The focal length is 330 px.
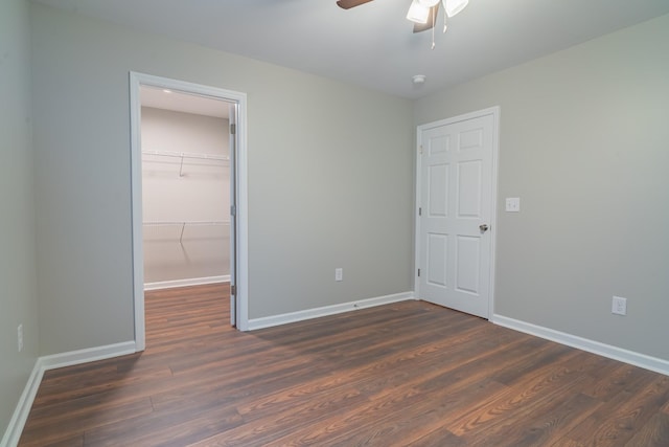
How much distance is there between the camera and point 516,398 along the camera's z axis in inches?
72.9

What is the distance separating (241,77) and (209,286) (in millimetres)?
2929

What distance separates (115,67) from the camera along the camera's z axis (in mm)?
2311

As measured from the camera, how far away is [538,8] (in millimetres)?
2051

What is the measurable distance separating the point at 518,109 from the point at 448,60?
77 centimetres

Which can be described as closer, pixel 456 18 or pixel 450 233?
pixel 456 18

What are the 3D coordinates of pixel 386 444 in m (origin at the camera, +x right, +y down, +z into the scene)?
(0.23, 0.99, 1.47)

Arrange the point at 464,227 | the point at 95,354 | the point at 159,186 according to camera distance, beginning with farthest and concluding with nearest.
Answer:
the point at 159,186 > the point at 464,227 > the point at 95,354

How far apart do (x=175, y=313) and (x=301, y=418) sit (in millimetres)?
2225

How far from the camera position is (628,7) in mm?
2043

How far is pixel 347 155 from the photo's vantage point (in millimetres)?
3422

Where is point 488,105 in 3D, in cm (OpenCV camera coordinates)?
(147, -112, 311)

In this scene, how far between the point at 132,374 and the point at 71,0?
2.38 metres

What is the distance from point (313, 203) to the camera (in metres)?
3.21

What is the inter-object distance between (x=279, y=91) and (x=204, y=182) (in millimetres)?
2328

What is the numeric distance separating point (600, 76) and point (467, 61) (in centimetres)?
96

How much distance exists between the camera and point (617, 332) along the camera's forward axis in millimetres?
2355

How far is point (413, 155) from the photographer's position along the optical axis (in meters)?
3.89

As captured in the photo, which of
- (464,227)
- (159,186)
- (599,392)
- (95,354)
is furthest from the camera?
(159,186)

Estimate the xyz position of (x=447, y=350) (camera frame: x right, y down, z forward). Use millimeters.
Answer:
(869, 969, 2498)

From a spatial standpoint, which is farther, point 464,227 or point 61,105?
point 464,227

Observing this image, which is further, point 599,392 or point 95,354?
point 95,354

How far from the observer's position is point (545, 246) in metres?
2.75
